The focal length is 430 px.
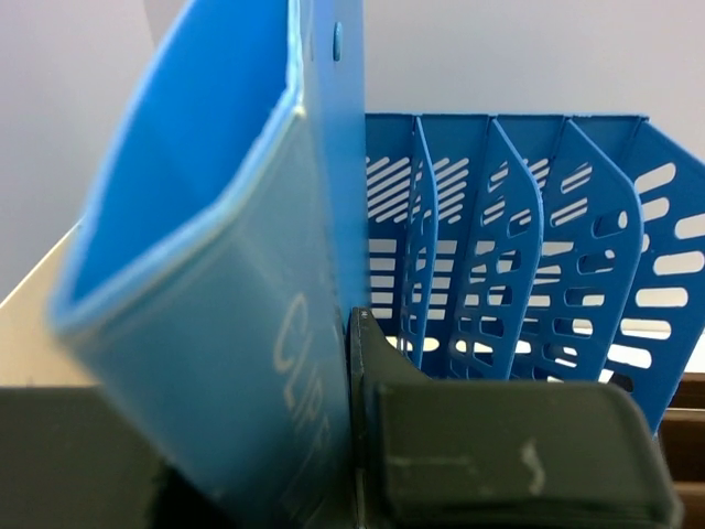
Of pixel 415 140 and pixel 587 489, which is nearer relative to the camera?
pixel 587 489

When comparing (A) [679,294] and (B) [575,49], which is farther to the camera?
(B) [575,49]

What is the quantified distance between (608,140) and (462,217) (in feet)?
0.373

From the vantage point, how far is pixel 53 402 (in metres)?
0.034

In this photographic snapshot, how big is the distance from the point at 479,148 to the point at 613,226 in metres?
0.106

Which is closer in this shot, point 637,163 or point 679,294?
point 679,294

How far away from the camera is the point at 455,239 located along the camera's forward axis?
351 mm

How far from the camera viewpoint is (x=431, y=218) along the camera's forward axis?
0.218 metres

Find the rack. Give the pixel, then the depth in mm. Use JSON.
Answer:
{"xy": [529, 254], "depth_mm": 223}

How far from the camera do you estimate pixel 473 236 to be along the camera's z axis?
1.086 ft

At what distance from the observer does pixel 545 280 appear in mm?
311

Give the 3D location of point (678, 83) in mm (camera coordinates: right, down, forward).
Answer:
(273, -158, 361)

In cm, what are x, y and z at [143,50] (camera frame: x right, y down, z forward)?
(-18.0, -18.6, 36.1)

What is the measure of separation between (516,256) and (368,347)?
0.561 ft

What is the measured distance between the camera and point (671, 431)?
302 millimetres

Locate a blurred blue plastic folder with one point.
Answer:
[199,277]

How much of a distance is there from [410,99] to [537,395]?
1.283 ft

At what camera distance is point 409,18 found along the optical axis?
0.348 m

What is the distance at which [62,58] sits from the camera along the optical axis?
0.280m
